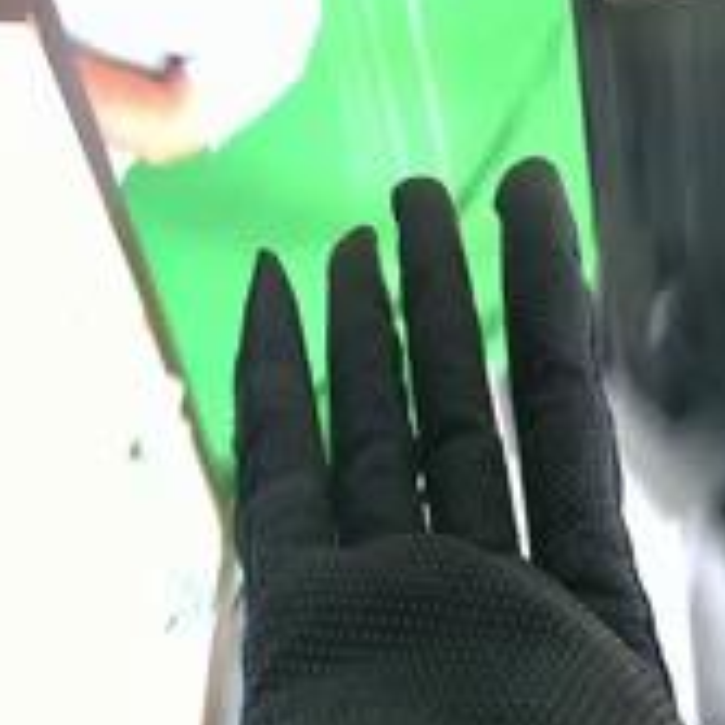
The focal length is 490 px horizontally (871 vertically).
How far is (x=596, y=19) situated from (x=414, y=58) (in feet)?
4.198

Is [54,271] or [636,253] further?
[636,253]

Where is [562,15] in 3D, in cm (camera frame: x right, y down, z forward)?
(51.8, -50.7, 121.3)

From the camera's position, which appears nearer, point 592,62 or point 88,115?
point 88,115

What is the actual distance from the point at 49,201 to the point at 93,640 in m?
0.170

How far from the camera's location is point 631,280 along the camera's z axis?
217.1cm

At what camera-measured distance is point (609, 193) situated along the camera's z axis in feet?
7.070

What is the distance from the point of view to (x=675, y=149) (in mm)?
1795

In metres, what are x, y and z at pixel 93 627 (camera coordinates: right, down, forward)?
(-0.143, 0.080, 0.278)

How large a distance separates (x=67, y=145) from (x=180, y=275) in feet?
2.783

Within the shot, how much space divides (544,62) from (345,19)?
516 mm

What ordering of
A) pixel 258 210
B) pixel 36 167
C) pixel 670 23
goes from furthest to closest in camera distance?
pixel 670 23 > pixel 258 210 > pixel 36 167

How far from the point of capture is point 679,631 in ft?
6.780

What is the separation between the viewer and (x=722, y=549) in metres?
1.806

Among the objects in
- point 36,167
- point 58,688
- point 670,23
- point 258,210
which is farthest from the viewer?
point 670,23

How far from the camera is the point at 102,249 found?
399 millimetres

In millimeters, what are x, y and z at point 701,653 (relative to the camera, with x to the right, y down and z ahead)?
(1481, 718, 1991)

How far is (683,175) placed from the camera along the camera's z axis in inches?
70.21

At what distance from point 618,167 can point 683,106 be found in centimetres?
37.1

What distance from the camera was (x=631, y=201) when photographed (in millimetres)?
2061

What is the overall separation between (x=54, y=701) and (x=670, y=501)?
7.622ft

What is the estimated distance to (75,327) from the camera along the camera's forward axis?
1.097 ft

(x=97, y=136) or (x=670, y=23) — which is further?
(x=670, y=23)
